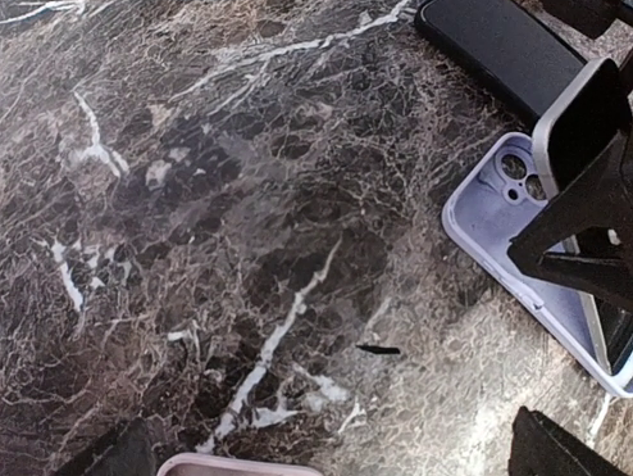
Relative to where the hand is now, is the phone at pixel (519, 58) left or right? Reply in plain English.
To bring the tool in line with the phone at pixel (519, 58), nudge it right.
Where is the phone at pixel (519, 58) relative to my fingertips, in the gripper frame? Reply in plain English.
The hand-frame displacement from the fingertips to the phone at pixel (519, 58) is 11.7 cm right, 7.6 cm up and 19.6 cm forward.
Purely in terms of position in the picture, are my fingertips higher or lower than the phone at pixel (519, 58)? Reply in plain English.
The fingertips are lower in the picture.
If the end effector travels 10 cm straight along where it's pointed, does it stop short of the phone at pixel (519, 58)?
yep
